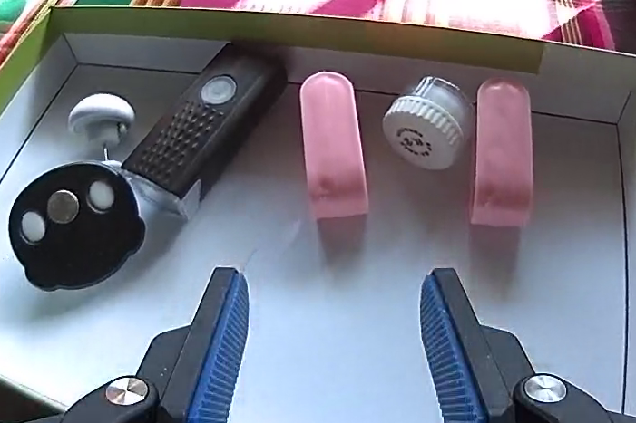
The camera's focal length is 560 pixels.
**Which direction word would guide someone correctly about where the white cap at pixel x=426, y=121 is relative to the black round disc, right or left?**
Right

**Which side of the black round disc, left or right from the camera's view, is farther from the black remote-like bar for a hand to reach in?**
Left

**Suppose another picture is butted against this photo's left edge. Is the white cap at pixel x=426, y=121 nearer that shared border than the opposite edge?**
No

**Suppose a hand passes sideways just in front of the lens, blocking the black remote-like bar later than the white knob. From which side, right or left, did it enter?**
Left

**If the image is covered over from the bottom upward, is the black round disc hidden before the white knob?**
Yes

